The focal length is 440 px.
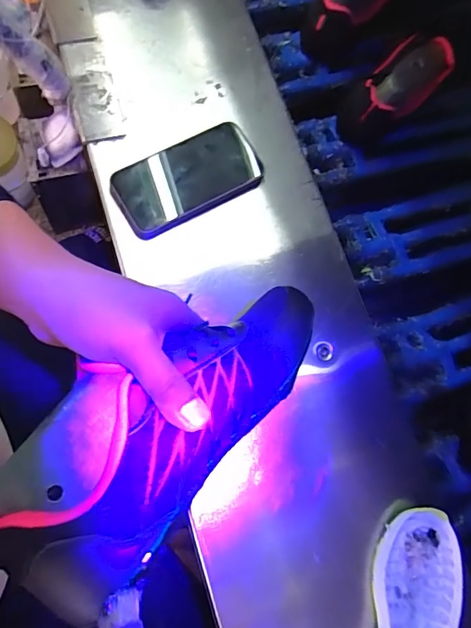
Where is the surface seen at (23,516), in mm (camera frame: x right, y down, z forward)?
(-106, 101, 217)

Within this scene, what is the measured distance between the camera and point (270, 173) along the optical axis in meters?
0.52

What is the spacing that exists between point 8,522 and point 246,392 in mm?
146

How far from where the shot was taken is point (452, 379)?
535 millimetres

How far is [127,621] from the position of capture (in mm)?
213

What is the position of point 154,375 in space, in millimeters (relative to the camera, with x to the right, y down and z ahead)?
(-46, 34, 246)

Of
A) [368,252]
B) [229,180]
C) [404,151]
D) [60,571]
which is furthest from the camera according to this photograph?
[404,151]

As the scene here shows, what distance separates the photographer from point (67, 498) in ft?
0.75

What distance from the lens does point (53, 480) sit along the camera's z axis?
0.23 metres

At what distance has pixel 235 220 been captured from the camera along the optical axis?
1.675ft

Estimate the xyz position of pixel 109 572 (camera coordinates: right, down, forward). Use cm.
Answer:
(-6.4, 13.0, 22.3)

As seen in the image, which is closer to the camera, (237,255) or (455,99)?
(237,255)

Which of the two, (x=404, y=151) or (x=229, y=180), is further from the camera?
(x=404, y=151)

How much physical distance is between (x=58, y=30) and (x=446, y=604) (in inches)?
28.75

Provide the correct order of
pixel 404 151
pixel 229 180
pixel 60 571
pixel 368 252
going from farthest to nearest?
pixel 404 151
pixel 368 252
pixel 229 180
pixel 60 571

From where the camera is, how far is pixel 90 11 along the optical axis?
0.52 meters

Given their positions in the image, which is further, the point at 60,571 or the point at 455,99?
the point at 455,99

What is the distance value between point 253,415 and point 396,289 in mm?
364

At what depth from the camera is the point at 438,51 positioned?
51.2cm

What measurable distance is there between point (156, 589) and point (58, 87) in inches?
24.19

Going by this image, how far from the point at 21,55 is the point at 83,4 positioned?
0.16 meters

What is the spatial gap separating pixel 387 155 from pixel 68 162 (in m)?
0.42

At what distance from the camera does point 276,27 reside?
618 millimetres
